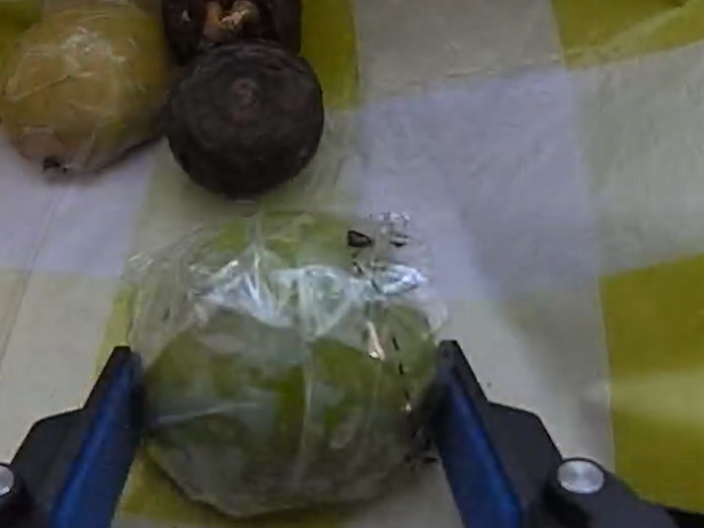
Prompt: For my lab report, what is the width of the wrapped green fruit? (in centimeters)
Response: 5.0

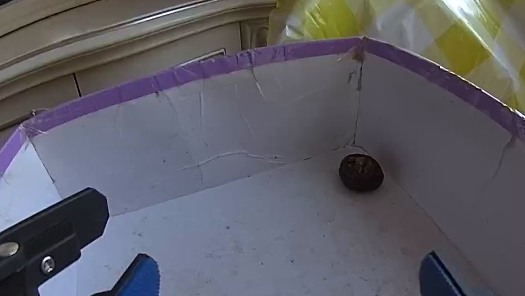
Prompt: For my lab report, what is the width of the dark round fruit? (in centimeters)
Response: 4.1

